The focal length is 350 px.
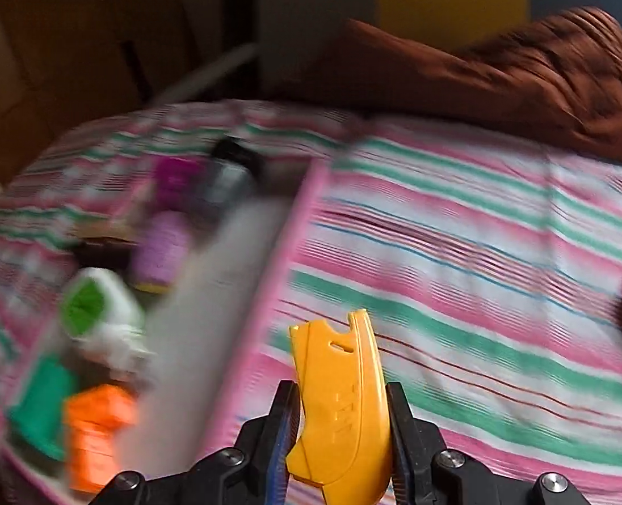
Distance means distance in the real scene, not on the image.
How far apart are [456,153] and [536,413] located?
0.257 metres

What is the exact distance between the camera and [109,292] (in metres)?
0.196

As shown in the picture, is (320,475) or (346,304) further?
(346,304)

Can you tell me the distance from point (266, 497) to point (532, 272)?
0.229 m

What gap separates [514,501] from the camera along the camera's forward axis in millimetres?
55

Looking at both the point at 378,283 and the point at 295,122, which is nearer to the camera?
the point at 378,283

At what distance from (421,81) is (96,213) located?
1.315 feet

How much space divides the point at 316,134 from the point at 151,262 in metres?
0.234

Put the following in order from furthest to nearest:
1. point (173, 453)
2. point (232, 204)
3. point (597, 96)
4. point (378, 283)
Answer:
point (597, 96)
point (232, 204)
point (378, 283)
point (173, 453)

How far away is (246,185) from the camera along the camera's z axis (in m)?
0.282

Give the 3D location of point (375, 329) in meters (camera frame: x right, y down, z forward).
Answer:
(0.038, 0.045, 0.199)

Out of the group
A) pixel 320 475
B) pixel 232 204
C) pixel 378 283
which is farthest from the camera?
pixel 232 204

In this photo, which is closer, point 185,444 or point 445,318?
point 185,444

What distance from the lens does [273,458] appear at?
0.243 feet

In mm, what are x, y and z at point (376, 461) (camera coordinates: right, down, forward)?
(17, 55, 80)

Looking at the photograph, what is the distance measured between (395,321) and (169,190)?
8.73 inches

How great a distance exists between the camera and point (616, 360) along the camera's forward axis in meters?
0.156

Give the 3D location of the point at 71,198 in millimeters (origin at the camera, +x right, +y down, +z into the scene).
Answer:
(-343, -88, 411)

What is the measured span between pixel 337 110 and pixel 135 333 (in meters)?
0.346

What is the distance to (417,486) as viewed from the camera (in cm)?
6.4

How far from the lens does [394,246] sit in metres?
0.242

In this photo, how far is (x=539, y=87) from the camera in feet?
0.977

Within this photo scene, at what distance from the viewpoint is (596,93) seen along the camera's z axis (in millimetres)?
306
